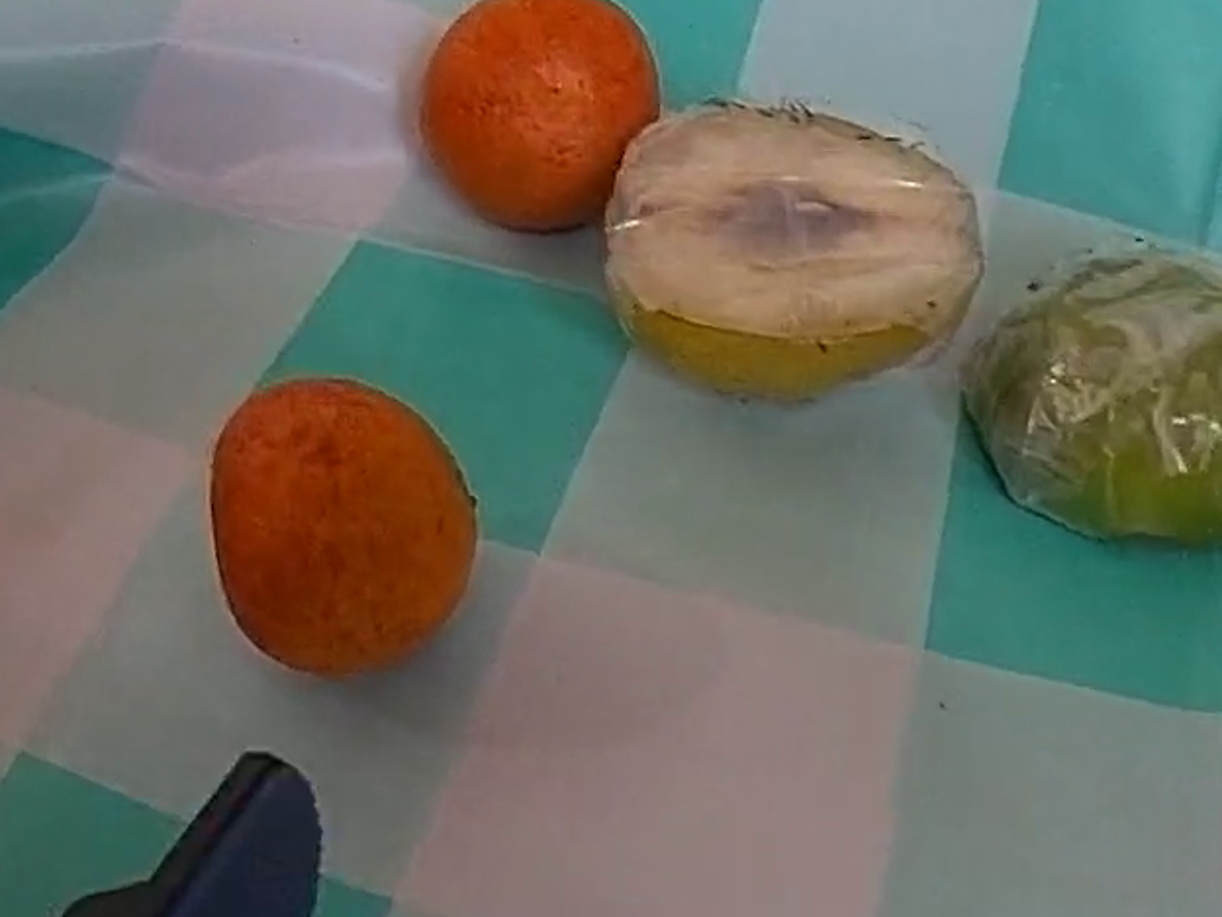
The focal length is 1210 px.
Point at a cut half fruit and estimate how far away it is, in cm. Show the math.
Location: (788, 257)
Edge pixels: (607, 241), (983, 268)
Size in pixels = √((983 - 607)² + (268 - 241)²) = 377 px
True size ≈ 6.0 cm
Distance = focal length × true size / size in pixels = 1210 × 6.0 / 377 = 19.3 cm
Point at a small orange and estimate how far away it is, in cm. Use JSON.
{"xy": [539, 81], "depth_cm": 20.1}
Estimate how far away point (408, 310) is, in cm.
20.5
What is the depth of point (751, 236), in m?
0.187
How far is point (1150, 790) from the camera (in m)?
0.160
